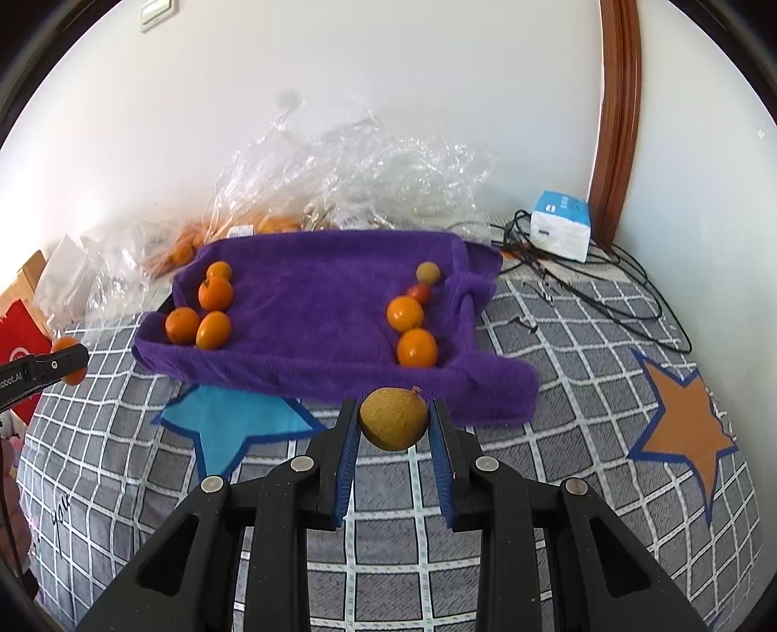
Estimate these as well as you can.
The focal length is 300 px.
Q1. Would the gripper, opening to 4 centimeters, be too small for the yellow-green round fruit at pixel [392, 415]? Reply YES or NO.
A1. NO

Q2. Which horizontal direction in the frame leads the yellow-green round fruit at pixel [392, 415] to the blue-white box at pixel [559, 227]?
A2. right

Q3. The blue-white box at pixel [559, 227] stays put; if you carried the oval orange fruit at pixel [406, 312] there, would you move it right or left across the image?
A3. right

Q4. For the yellow-green round fruit at pixel [392, 415] to reach the oval orange fruit at pixel [406, 312], which vertical direction in the image does it need to move?
A4. up

Q5. Moving the yellow-green round fruit at pixel [392, 415] so it sits at the blue-white box at pixel [559, 227]: farther from the camera, or closer to the camera?
A5. farther

Q6. If the robot picked up the oval orange fruit at pixel [406, 312] and carried it to the yellow-green round fruit at pixel [392, 415], would that object end up farther from the camera or closer to it than where it started?
A6. closer

Q7. The yellow-green round fruit at pixel [392, 415] won't move. To reach it, does the blue-white box at pixel [559, 227] go up or down in the image?
A7. down

